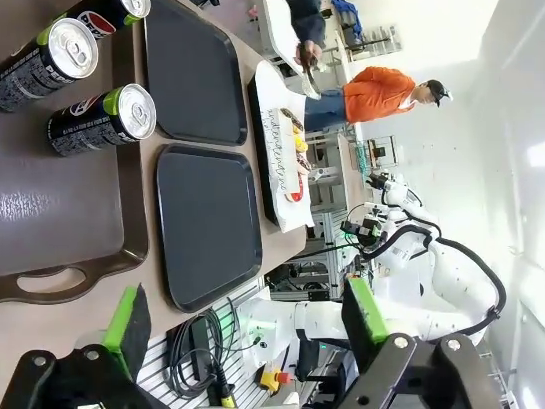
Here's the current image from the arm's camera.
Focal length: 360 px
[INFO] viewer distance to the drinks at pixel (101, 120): 311 mm
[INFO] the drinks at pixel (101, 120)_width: 46 mm
